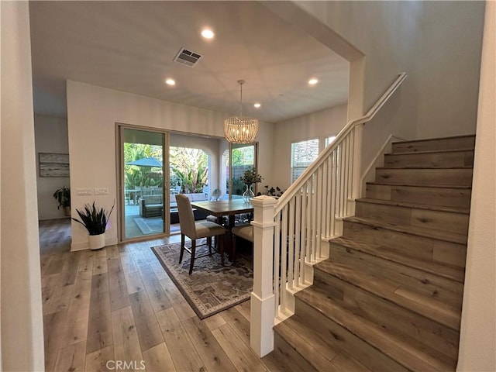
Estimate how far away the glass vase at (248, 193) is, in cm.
378.7
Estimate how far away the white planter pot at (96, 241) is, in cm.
345.7
